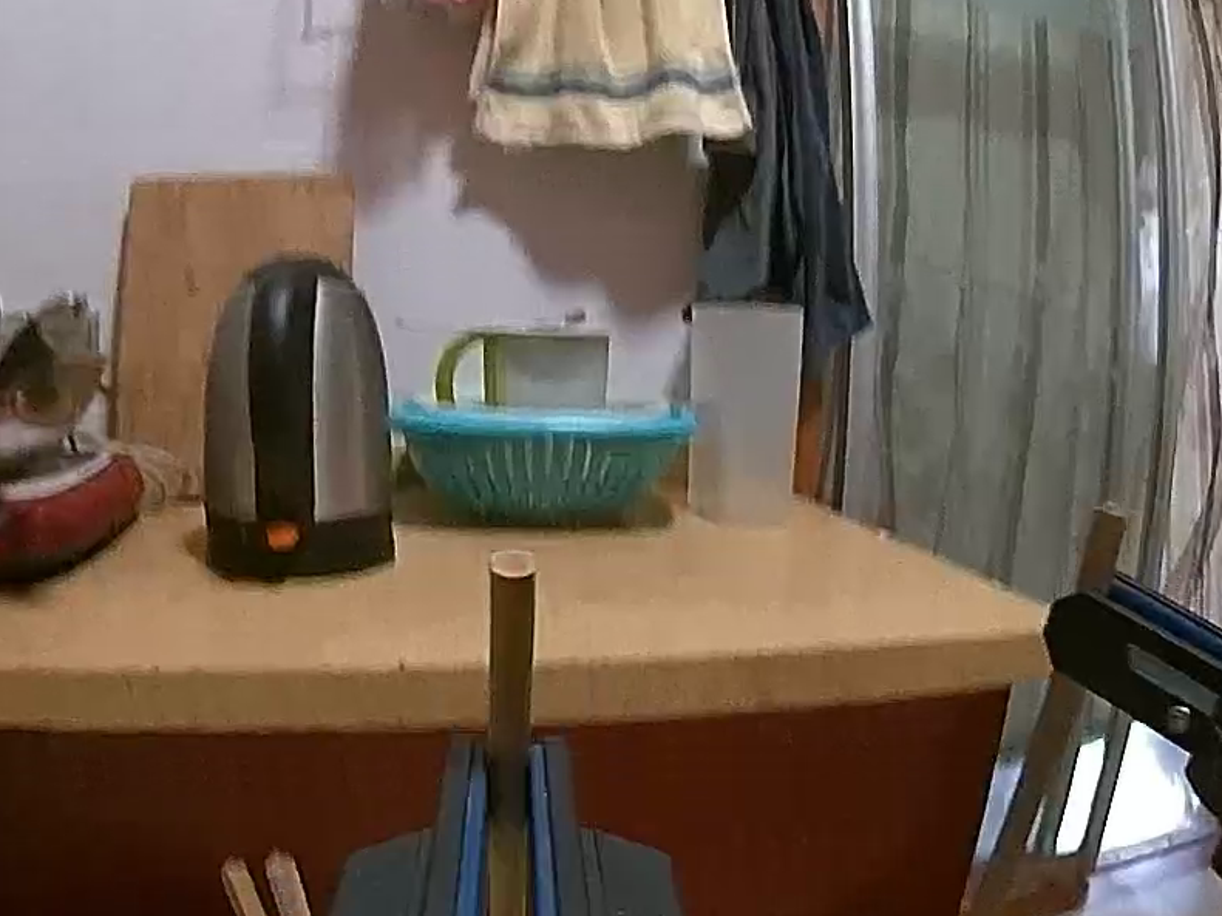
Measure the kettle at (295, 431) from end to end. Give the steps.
Actual size ≈ 22.6 cm
Opposite edges: (289, 255), (300, 575)
Size in the image = √((300 - 289)² + (575 - 255)²) = 320 px
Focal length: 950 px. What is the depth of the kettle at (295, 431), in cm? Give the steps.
Depth = focal length × actual size / size in the image = 950 × 22.6 / 320 = 67.1 cm
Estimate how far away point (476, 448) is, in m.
0.82
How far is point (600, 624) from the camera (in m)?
0.60
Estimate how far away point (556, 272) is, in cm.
106.3
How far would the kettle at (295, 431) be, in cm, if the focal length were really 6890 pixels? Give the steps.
Depth = focal length × actual size / size in the image = 6890 × 22.6 / 320 = 486.6 cm
